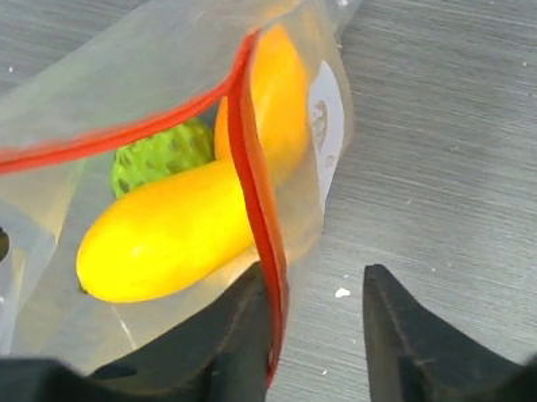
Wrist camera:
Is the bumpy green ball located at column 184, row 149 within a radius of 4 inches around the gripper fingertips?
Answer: Nope
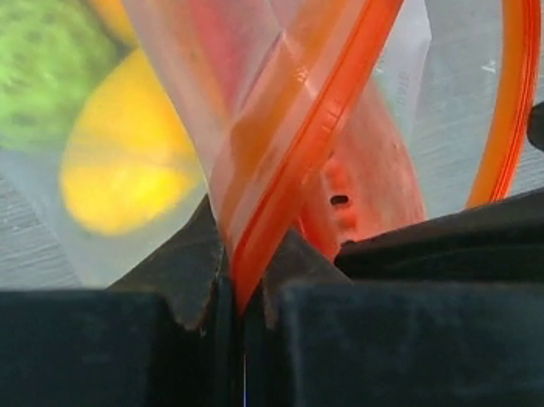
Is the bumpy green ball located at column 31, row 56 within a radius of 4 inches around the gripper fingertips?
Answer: Nope
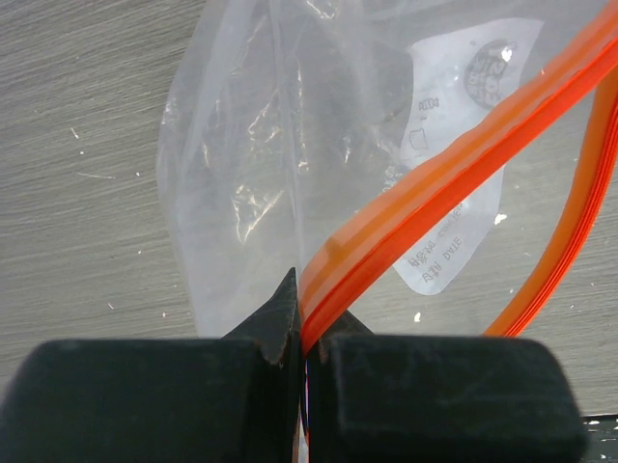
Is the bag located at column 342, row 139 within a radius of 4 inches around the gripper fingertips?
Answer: Nope
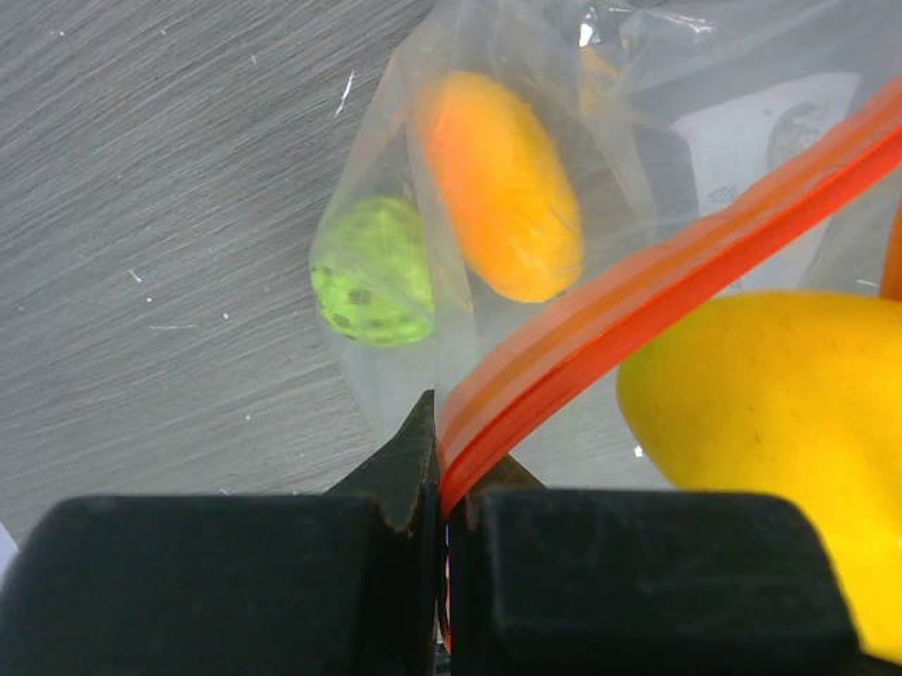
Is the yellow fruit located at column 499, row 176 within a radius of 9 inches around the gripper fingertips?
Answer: Yep
